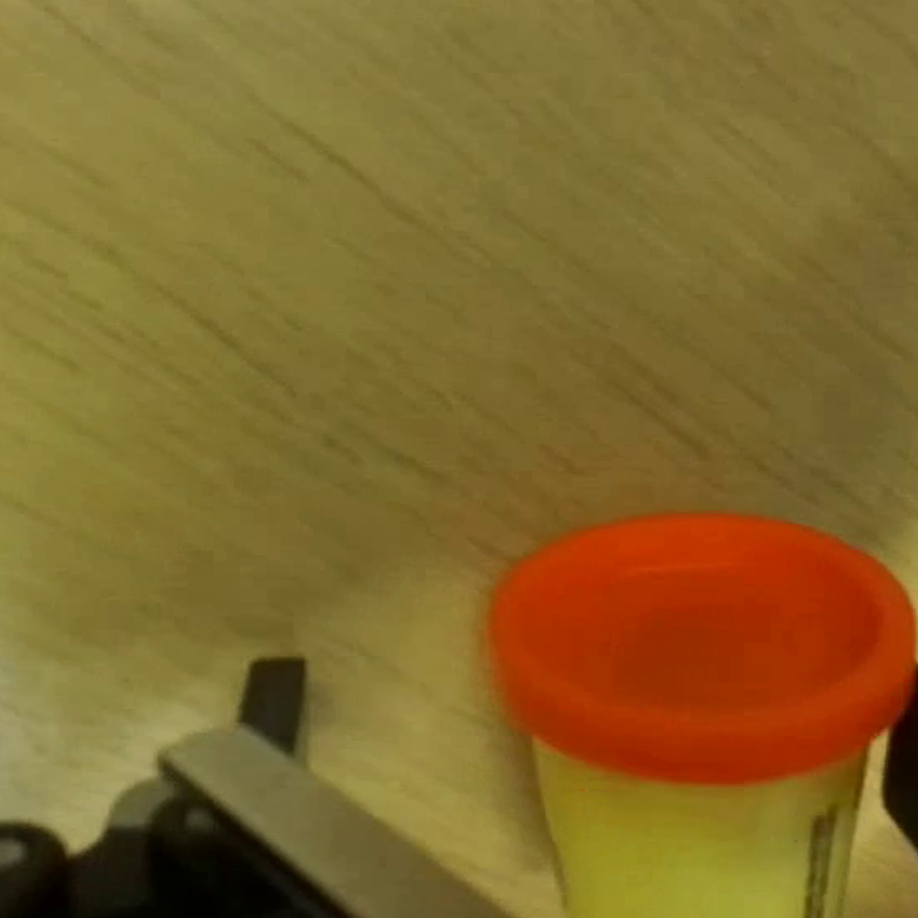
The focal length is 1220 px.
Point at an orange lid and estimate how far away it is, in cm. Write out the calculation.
Pixel: (700, 633)
Opposite edges: (492, 648), (915, 648)
Size in pixels = 915 - 492 = 423 px
Physical size: about 4.8 cm
Distance from the camera = focal length * physical size / size in pixels = 1220 * 4.8 / 423 = 13.8 cm
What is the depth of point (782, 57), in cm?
15.5
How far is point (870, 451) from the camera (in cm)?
17.7
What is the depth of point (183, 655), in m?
0.161
